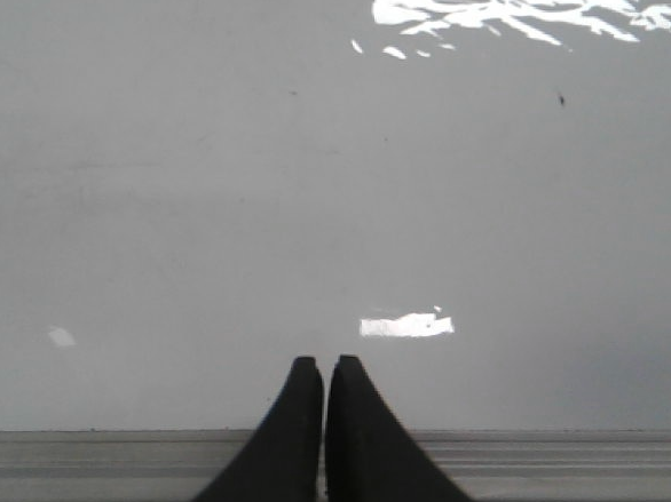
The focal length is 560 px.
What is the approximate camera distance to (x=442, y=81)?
0.17 metres

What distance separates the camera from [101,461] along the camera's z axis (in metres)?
0.16

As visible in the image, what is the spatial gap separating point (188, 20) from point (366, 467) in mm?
140

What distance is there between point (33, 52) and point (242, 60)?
61 mm

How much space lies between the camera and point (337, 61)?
16.5 cm

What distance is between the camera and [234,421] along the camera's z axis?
15.9cm

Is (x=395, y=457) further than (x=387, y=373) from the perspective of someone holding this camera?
No

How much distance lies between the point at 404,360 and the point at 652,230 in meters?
0.08

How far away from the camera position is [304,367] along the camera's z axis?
0.347ft

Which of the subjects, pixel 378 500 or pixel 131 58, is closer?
pixel 378 500

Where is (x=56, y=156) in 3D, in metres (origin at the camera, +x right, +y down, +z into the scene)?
(-0.081, -0.028, 0.163)

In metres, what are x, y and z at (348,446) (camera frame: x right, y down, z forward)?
(0.002, 0.028, 0.081)

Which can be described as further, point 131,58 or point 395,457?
point 131,58

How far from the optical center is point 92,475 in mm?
152

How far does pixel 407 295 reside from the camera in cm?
16.2

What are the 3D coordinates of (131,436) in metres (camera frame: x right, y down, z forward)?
(-0.057, 0.052, 0.159)

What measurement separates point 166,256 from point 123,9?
0.07m

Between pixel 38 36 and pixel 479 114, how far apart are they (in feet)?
0.43

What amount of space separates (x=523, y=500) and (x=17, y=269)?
6.07 inches

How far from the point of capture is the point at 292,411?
0.294ft

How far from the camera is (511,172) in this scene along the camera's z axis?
0.16 metres
